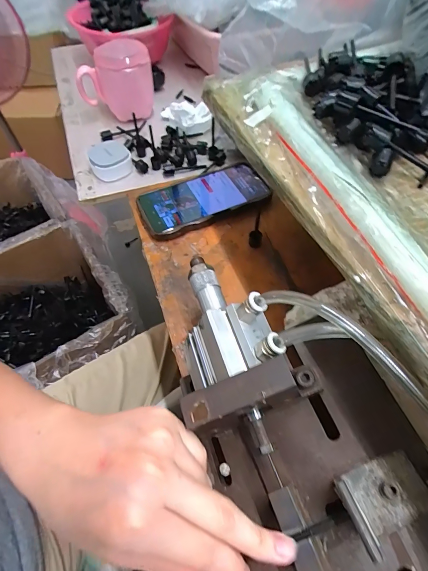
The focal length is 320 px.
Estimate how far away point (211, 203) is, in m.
0.405
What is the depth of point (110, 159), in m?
0.436
